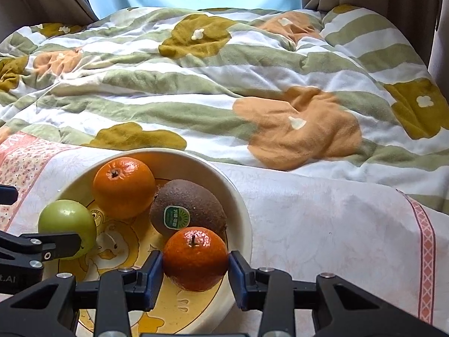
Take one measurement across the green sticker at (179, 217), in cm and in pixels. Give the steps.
Real span: about 2.0 cm
Endpoints: (163, 217), (189, 217)
Span in the image = 189 - 163 = 26 px
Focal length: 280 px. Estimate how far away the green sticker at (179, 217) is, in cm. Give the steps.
Depth = focal length * real span / span in the image = 280 * 2.0 / 26 = 21.5 cm
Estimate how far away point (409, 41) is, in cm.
77.3
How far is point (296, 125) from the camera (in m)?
0.535
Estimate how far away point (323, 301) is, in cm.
7.4
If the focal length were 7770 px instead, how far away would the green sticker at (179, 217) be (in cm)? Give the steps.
Depth = focal length * real span / span in the image = 7770 * 2.0 / 26 = 597.7 cm
